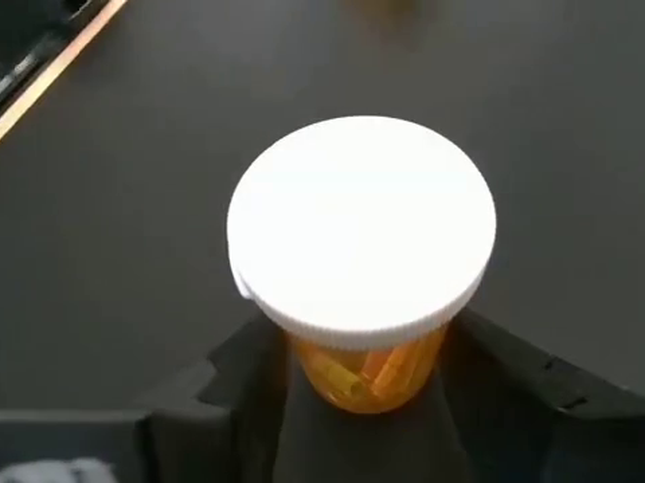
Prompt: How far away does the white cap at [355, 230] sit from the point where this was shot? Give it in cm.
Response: It's roughly 7.4 cm from the lens.

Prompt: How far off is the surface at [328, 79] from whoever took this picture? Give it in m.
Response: The surface at [328, 79] sits about 0.208 m away.

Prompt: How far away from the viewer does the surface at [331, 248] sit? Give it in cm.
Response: Somewhere near 7.2 cm.

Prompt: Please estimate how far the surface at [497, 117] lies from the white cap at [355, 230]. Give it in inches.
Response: Somewhere around 5.2 in.

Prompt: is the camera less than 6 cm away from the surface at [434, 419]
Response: No.

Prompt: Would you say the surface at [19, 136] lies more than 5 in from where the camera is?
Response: Yes.

